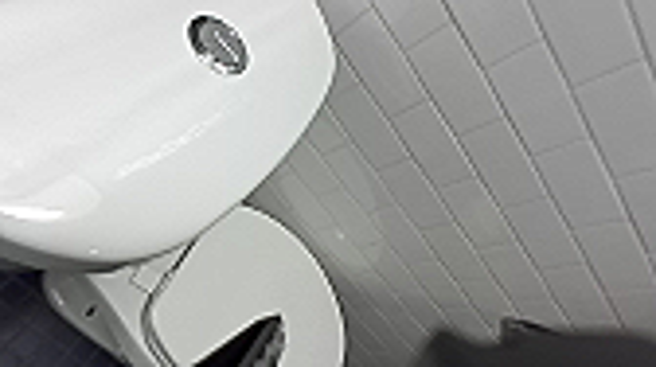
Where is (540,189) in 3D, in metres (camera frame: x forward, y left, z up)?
(0.516, -0.323, 0.006)

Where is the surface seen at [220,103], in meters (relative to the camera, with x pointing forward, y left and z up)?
(0.296, 0.087, 0.076)

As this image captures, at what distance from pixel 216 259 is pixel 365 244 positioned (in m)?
0.31

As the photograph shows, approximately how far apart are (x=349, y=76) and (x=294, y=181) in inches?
10.43

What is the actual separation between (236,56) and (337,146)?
32.9 centimetres

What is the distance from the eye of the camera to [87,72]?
0.800ft

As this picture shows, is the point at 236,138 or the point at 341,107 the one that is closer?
the point at 236,138

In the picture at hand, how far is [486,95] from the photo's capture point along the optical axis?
0.47 meters

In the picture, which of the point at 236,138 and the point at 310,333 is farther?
the point at 310,333

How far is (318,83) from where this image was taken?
39.5 cm

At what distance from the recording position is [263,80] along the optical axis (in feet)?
1.10

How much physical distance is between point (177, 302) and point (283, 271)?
0.770 feet

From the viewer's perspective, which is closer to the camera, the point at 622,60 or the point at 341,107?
the point at 622,60

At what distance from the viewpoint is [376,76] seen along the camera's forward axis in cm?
52.0

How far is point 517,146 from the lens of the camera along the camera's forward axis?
0.49 metres

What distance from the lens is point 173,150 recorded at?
264 mm

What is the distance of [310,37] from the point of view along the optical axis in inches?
16.24

